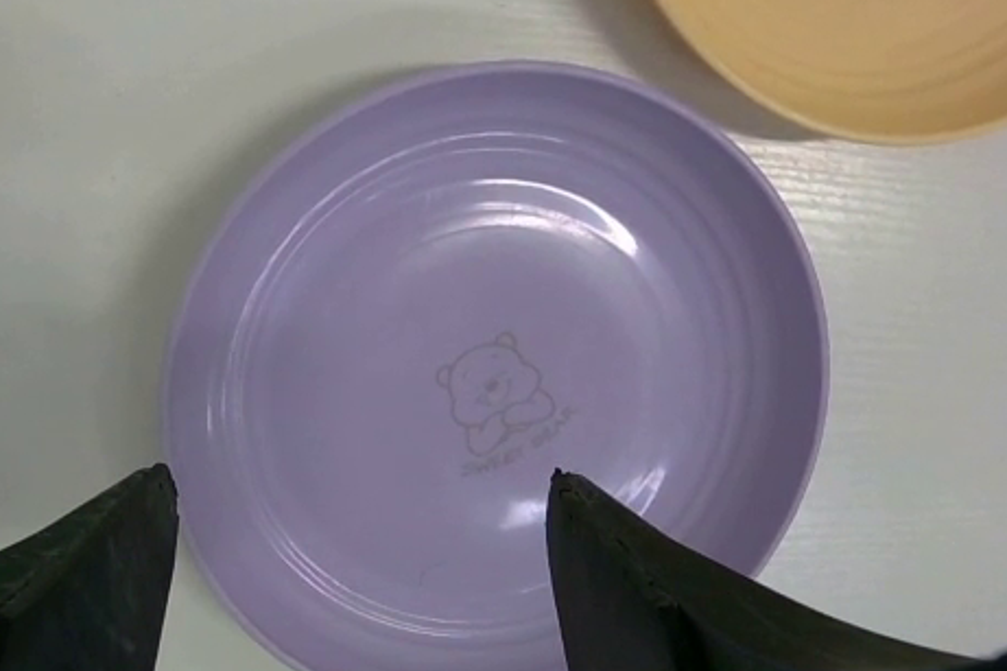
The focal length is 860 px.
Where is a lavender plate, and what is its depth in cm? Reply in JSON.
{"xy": [494, 387], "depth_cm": 26.7}
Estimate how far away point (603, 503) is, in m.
0.126
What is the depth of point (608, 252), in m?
0.260
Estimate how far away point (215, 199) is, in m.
0.244
